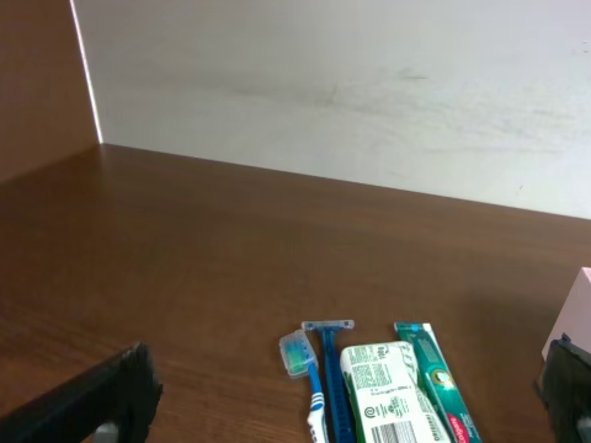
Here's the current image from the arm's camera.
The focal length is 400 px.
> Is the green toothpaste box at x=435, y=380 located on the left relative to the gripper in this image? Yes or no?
No
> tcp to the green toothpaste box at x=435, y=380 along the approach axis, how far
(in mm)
143 millimetres
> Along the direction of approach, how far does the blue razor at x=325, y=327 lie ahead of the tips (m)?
0.200 metres
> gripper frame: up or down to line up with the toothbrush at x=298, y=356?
Down
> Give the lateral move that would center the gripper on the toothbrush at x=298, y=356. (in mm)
Left: 41 millimetres
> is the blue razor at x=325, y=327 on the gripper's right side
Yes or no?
No
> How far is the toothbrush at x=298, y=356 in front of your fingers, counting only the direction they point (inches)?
6.4 inches
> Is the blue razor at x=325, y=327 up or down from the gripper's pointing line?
Down
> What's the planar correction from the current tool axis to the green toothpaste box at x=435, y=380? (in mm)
Right: 62 millimetres, then down: 162 millimetres
